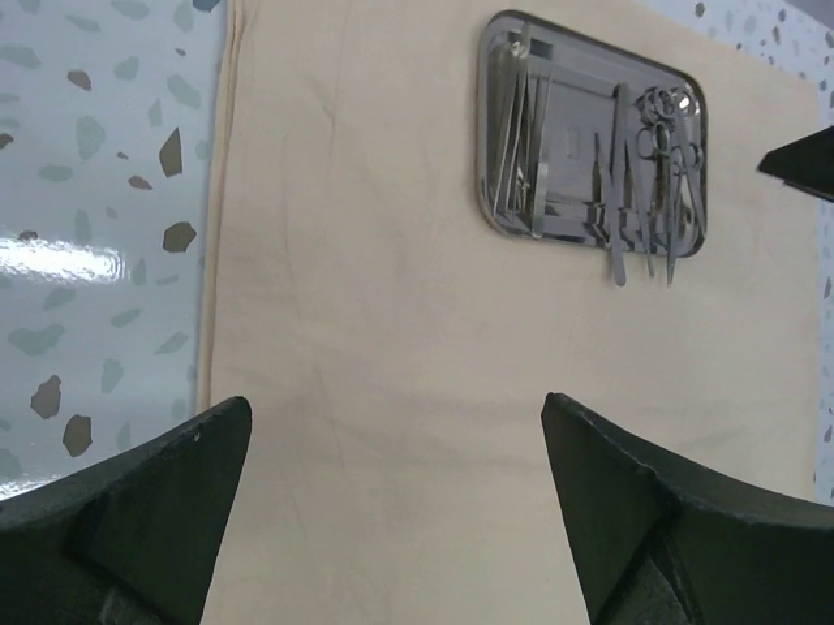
how far forward along the gripper's axis is the tray located at (587, 68) relative to the finger tips
a. 333 mm
b. 237 mm

a.

Which way should I jog the tool to line it up with the tray located at (587, 68), left or right?
a. right
b. left

a.

